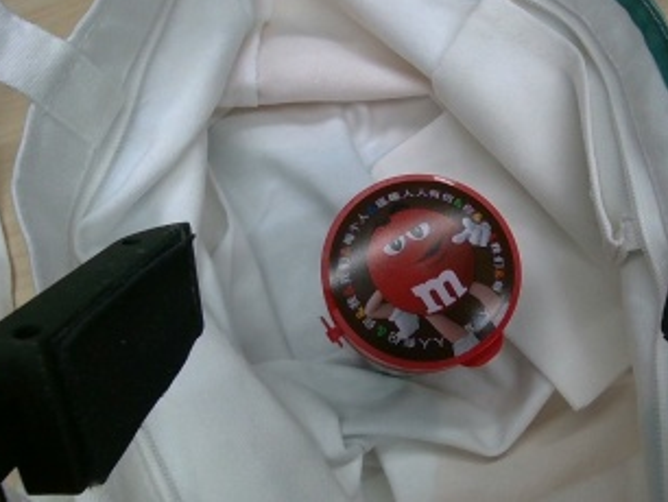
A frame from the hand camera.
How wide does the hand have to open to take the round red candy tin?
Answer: Width-wise, the round red candy tin comes in at 2.4 inches.
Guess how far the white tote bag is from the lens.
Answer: The white tote bag lies at roughly 9.0 inches from the camera.
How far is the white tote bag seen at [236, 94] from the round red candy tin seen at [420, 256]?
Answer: Measured in 3D, the distance from the white tote bag seen at [236, 94] to the round red candy tin seen at [420, 256] is 5.5 inches.
